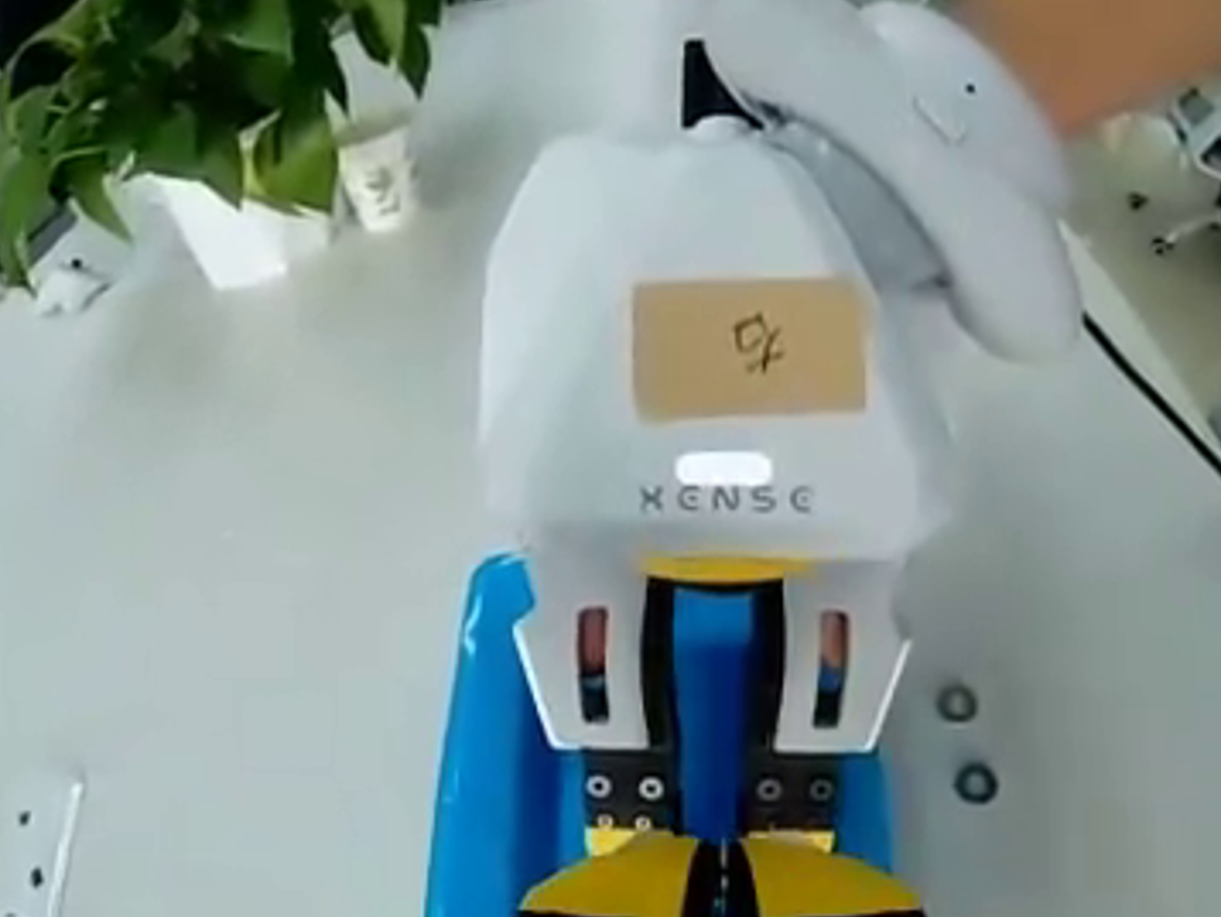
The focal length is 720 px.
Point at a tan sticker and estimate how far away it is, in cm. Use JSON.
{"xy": [719, 347], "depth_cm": 7.5}
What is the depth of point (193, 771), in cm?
22.5
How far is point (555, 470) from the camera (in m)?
0.080
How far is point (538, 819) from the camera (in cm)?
21.9
